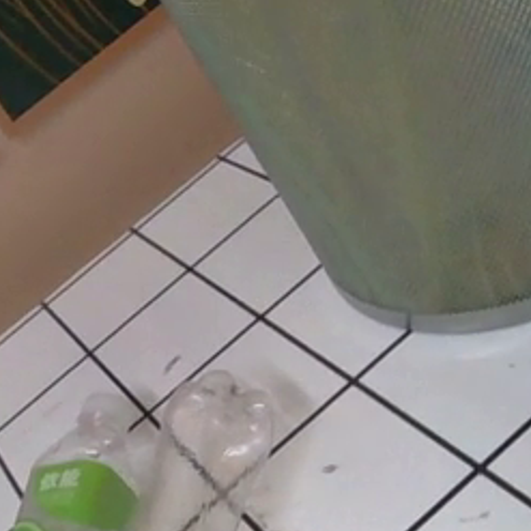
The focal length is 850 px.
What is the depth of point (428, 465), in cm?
43.2
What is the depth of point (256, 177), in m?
0.690
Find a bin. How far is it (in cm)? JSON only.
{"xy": [441, 56], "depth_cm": 35.0}
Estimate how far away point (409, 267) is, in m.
0.455
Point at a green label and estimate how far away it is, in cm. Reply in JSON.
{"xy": [82, 493], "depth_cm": 46.6}
